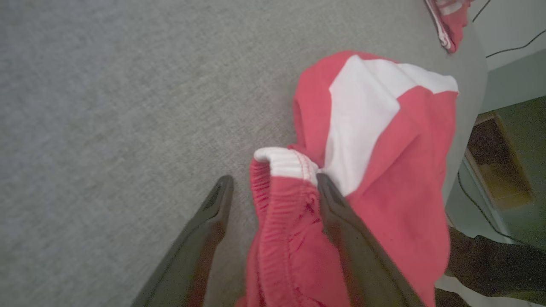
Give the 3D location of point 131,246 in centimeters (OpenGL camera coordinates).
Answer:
(-5.5, -3.2, -7.9)

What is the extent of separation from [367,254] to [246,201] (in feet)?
0.190

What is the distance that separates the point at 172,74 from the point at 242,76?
3.4 cm

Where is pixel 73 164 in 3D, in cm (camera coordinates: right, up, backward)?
(-7.3, -0.1, -7.4)

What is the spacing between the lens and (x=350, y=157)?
0.100m

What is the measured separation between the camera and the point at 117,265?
7.7 cm

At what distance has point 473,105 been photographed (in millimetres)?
301

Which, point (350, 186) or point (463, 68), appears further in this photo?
point (463, 68)

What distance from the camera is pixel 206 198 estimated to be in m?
0.088

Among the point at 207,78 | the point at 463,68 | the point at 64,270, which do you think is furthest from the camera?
the point at 463,68

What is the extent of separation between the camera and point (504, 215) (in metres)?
0.759

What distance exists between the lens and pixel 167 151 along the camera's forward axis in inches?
3.50

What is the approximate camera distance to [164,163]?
8.8 cm

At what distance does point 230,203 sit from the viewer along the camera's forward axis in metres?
0.091

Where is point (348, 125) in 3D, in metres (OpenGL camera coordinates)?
(0.038, 0.018, -0.103)

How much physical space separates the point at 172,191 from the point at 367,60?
0.143 m

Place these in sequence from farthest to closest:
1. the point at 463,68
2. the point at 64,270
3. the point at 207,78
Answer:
the point at 463,68 → the point at 207,78 → the point at 64,270

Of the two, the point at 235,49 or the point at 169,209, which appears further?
the point at 235,49

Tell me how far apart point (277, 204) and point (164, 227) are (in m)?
0.048

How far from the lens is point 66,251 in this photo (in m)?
0.070

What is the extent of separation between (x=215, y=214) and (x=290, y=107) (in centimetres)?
7.4

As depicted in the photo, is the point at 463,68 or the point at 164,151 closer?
the point at 164,151

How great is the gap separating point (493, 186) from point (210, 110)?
3.704 feet
